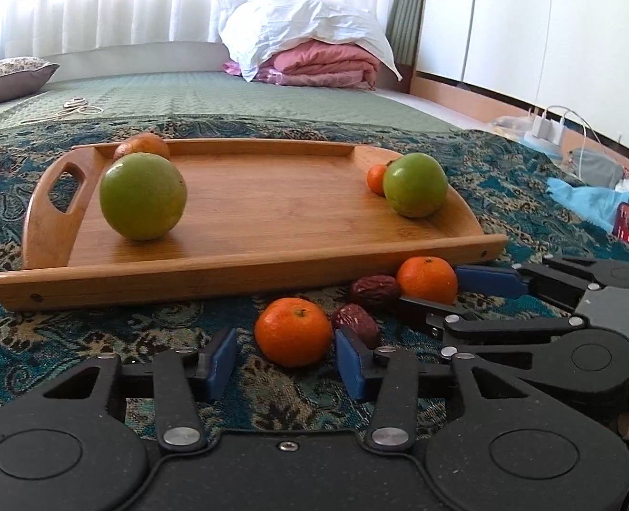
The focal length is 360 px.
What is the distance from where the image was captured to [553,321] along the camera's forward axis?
13.4 centimetres

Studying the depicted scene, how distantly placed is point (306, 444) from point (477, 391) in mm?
44

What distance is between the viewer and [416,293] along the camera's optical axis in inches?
8.11

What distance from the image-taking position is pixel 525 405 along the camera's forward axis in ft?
0.214

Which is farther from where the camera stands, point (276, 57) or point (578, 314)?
point (276, 57)

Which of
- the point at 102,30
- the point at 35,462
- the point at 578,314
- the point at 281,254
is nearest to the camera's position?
the point at 35,462

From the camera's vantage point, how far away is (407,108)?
1092mm

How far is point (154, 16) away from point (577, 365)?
5.705 feet

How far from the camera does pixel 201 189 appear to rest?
0.989 feet

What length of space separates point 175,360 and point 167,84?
1177 millimetres

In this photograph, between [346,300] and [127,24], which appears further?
[127,24]

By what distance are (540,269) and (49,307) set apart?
285 mm

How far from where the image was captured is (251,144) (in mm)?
398

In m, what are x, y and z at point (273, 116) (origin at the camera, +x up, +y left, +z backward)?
(0.284, 0.080, -0.683)

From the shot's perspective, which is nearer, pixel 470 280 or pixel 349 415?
pixel 349 415

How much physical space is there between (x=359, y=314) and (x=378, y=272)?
0.056m

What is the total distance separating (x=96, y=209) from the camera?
24.3cm

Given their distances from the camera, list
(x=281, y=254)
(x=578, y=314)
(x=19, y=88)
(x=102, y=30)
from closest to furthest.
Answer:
(x=578, y=314) → (x=281, y=254) → (x=19, y=88) → (x=102, y=30)

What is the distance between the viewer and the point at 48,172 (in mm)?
215

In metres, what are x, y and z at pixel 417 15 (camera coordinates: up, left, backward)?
(1.218, -0.557, -1.462)

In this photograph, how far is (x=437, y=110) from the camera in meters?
1.259

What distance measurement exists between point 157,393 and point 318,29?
147.8cm

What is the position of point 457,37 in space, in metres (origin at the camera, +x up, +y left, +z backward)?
(0.952, -0.652, -1.267)
